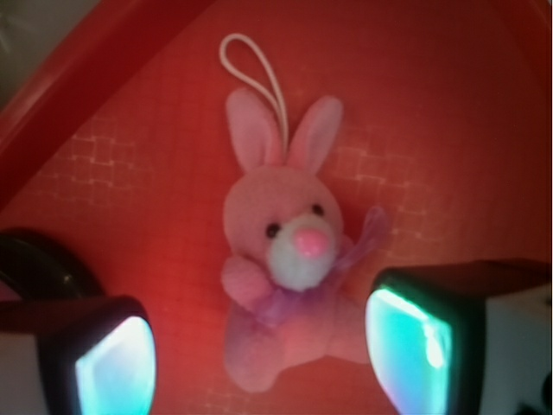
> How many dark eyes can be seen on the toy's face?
Two
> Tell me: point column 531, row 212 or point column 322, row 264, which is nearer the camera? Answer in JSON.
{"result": "point column 322, row 264"}
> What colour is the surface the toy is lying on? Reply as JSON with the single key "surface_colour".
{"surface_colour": "red"}
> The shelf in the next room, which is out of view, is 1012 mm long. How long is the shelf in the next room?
The shelf in the next room is 1012 mm long.
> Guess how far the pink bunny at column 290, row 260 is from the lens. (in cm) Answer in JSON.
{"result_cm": 6.5}
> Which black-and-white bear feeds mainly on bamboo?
The giant panda
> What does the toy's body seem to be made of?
It seems to be made of soft, fuzzy plush fabric.
